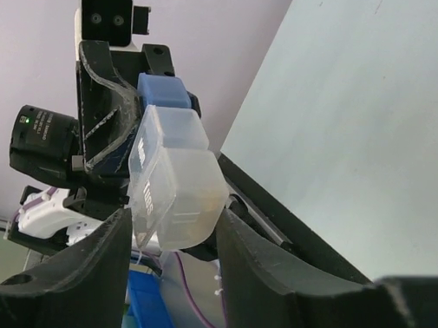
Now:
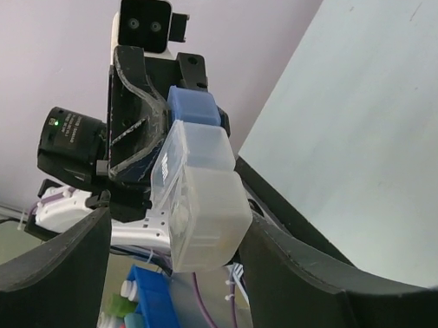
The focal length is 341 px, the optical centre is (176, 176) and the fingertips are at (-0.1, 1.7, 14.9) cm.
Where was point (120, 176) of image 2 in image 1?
[96, 169]
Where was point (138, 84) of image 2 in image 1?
[106, 76]
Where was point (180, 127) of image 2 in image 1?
[153, 112]
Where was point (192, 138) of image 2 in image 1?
[166, 121]
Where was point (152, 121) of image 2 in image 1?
[124, 110]
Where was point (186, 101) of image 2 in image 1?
[156, 86]
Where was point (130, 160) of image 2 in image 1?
[106, 150]
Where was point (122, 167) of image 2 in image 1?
[98, 159]
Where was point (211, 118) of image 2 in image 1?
[181, 101]
